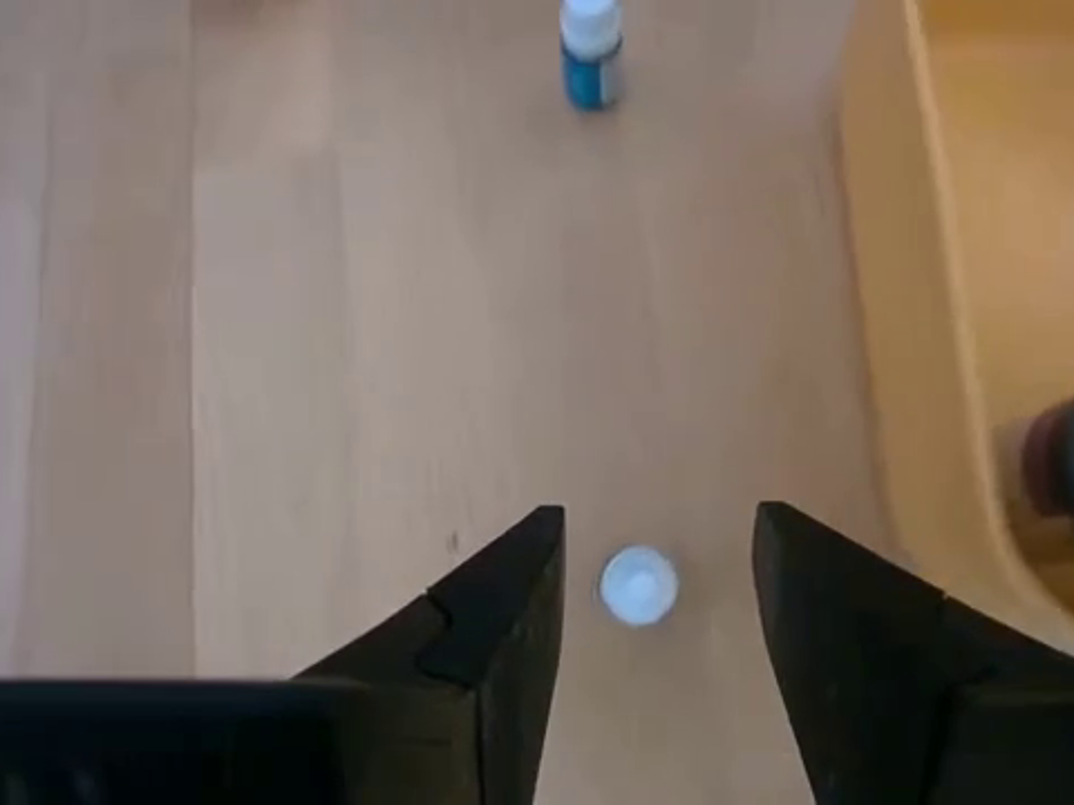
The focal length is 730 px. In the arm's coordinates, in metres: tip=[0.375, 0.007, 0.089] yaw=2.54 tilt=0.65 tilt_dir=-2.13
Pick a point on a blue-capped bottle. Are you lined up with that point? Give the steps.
Blue-capped bottle: pixel (591, 52)
Spot straight below the gripper: (655, 568)
Offset right in the picture: about -0.016 m
Offset up in the picture: about 0.150 m
Picture right, in the arm's axes = (cos(yaw), sin(yaw)) = (cos(2.54), sin(2.54)) = (-0.824, 0.566)
Picture up, in the arm's axes = (-sin(yaw), cos(yaw)) = (-0.566, -0.824)
Move = offset right * picture right + offset up * picture up = -0.016 * (-0.824, 0.566) + 0.150 * (-0.566, -0.824) = (-0.072, -0.133) m
Goal = tip + move = (0.375, 0.007) + (-0.072, -0.133) = (0.303, -0.126) m
Distance to move = sqrt((-0.072)^2 + (-0.133)^2) = 0.151 m
Lined up (within 0.02 m)? 0.151 >= 0.02, so no
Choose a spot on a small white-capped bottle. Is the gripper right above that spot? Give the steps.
Small white-capped bottle: pixel (638, 586)
Spot straight below the gripper: (655, 568)
Offset right in the picture: about -0.004 m
Offset up in the picture: about -0.004 m
Picture right, in the arm's axes = (cos(yaw), sin(yaw)) = (cos(2.54), sin(2.54)) = (-0.824, 0.566)
Picture up, in the arm's axes = (-sin(yaw), cos(yaw)) = (-0.566, -0.824)
Move = offset right * picture right + offset up * picture up = -0.004 * (-0.824, 0.566) + (-0.004) * (-0.566, -0.824) = (0.006, 0.001) m
Goal = tip + move = (0.375, 0.007) + (0.006, 0.001) = (0.381, 0.008) m
Distance to move = sqrt(0.006^2 + 0.001^2) = 0.006 m
Lined up (within 0.02 m)? 0.006 < 0.02, so yes
